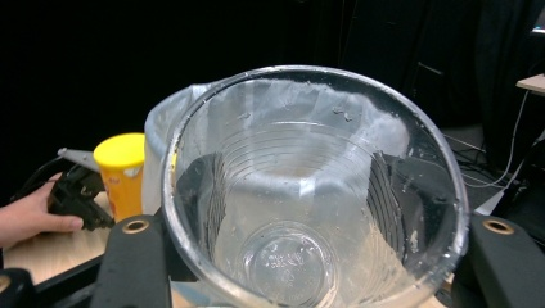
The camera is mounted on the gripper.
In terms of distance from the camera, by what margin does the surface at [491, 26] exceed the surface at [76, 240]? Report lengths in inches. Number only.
51.1

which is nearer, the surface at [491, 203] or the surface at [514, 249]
surface at [514, 249]

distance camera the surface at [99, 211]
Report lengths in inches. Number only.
17.5

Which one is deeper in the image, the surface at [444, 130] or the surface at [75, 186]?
surface at [444, 130]

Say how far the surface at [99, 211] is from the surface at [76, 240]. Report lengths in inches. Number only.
2.7

